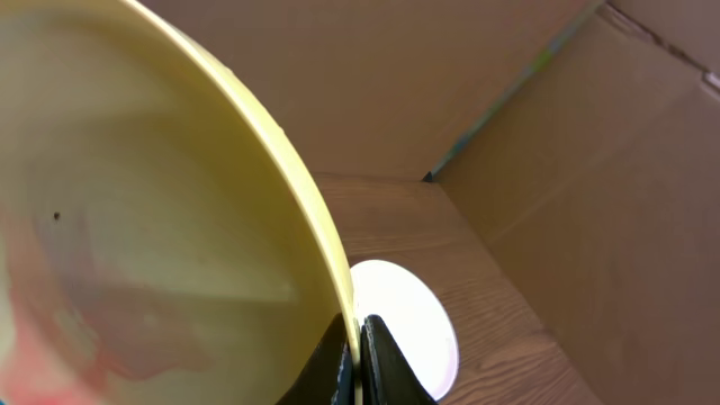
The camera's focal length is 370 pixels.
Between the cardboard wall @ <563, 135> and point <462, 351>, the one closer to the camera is point <462, 351>.
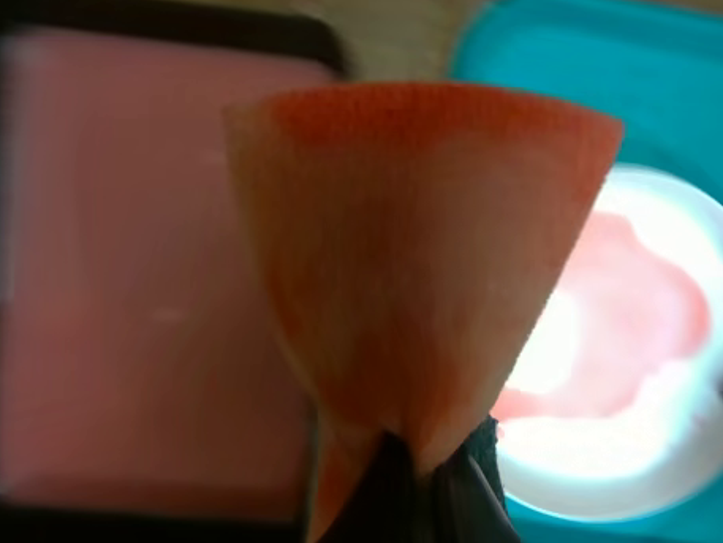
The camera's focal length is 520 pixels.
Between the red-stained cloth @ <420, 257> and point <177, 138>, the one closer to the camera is the red-stained cloth @ <420, 257>.
